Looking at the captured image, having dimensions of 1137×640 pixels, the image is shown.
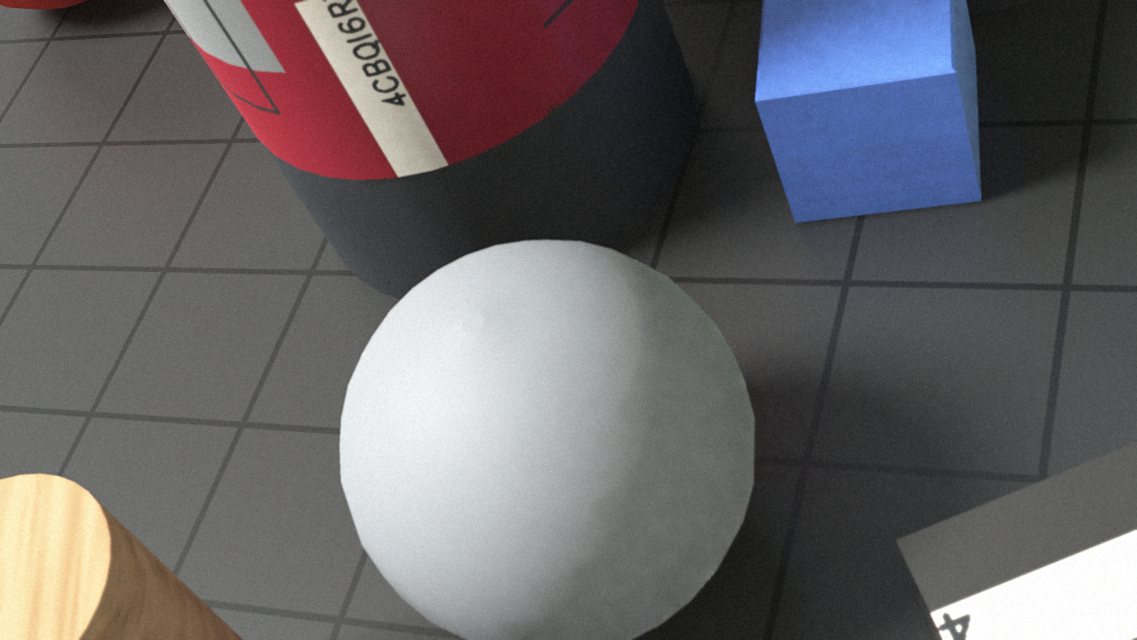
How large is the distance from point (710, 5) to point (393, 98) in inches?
4.18

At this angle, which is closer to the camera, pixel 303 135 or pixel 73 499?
pixel 73 499

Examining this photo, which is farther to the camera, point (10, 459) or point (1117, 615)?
point (10, 459)

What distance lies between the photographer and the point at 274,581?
30.1 cm

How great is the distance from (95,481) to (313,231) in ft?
0.238

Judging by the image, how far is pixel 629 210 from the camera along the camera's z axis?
1.057ft

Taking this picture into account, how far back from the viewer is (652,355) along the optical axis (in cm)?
23.2

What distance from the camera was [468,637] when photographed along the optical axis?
24.4 cm

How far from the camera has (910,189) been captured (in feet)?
0.987

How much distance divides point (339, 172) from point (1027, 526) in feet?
0.466

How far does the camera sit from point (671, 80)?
0.325 m

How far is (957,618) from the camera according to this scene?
23.3cm

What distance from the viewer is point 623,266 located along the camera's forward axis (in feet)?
0.803

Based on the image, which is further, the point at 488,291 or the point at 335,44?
the point at 335,44

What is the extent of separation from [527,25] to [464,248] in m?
0.052

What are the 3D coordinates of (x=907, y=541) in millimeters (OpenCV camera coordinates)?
(52, 34, 244)

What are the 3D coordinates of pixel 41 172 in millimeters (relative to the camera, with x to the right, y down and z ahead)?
(-135, -38, 406)

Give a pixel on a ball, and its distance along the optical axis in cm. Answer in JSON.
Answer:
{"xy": [547, 445], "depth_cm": 22.4}
